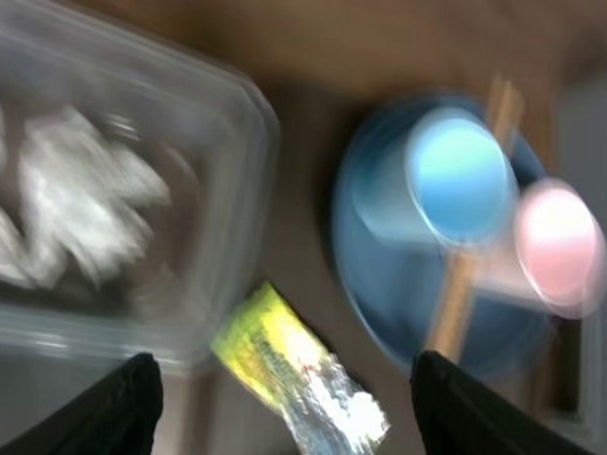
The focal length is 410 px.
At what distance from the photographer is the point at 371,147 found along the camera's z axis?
0.28 m

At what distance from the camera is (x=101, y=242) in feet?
0.77

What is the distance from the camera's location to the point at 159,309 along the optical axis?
0.26m

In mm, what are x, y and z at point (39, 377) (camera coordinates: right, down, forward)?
(-151, 86, 225)

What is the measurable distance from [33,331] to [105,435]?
0.20 m

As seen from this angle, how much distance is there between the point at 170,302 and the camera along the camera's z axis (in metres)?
0.26

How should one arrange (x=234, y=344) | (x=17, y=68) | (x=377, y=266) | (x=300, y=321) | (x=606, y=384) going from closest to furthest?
(x=17, y=68) → (x=234, y=344) → (x=300, y=321) → (x=377, y=266) → (x=606, y=384)

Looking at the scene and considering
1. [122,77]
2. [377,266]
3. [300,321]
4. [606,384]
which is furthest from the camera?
[606,384]

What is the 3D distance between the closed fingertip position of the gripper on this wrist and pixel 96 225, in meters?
0.17

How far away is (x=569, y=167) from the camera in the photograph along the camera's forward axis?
39.9 cm

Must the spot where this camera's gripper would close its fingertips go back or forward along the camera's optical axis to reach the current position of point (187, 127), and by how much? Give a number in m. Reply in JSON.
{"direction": "forward", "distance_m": 0.130}

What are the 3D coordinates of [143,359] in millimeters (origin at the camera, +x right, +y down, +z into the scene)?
(-34, 28, 86)

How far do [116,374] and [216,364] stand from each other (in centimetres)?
20.0

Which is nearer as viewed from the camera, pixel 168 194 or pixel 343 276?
pixel 168 194

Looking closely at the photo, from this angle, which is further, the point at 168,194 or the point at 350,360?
the point at 350,360

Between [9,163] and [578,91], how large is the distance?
1.575ft

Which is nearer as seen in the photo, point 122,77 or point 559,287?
point 122,77

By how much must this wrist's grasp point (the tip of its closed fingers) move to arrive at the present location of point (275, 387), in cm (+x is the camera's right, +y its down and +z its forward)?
(-1.4, 7.6, 18.5)

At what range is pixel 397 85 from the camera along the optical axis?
34.7cm

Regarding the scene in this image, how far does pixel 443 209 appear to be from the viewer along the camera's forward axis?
261mm

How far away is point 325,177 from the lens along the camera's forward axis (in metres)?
0.31

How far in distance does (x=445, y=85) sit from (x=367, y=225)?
0.517 feet

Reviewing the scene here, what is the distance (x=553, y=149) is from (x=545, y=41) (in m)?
0.11

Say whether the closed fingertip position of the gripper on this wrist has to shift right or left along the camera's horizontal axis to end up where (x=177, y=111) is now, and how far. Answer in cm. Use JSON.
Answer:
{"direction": "left", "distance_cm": 6.1}

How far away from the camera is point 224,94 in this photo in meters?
0.20

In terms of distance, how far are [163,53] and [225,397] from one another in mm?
209

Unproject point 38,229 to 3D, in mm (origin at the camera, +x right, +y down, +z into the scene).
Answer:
(-150, 1, 223)
